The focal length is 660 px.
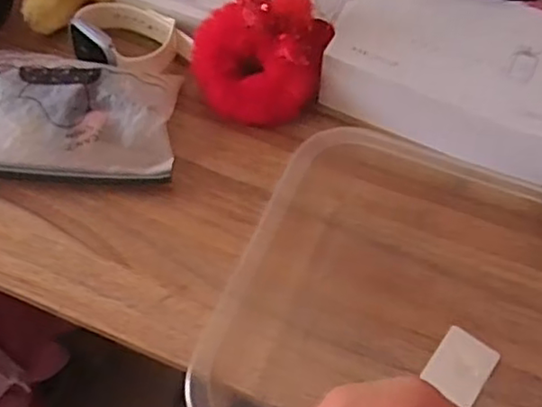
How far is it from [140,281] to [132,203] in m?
0.054

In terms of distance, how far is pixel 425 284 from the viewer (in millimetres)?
385

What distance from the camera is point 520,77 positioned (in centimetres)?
41.3

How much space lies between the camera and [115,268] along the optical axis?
1.290 ft

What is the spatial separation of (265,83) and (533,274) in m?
0.202

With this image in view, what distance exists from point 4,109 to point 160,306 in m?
0.173

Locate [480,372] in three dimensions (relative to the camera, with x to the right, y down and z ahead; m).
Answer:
(0.115, 0.093, 0.362)

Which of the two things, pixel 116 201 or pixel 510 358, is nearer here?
pixel 510 358

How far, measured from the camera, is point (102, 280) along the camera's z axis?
1.282ft

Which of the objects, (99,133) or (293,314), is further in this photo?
(99,133)

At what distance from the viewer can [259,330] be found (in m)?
0.377

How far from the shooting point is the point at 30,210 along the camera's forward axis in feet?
1.348

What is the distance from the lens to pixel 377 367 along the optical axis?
14.35 inches

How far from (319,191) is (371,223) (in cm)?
3.8

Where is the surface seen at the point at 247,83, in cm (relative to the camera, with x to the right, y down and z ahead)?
(-1.6, -7.9, 43.2)

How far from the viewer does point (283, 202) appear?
0.365 metres

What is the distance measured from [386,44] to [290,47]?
0.063m

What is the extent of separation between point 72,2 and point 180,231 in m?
0.203

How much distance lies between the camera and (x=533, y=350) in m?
0.366

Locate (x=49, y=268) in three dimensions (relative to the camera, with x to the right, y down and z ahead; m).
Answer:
(-0.133, 0.039, 0.393)
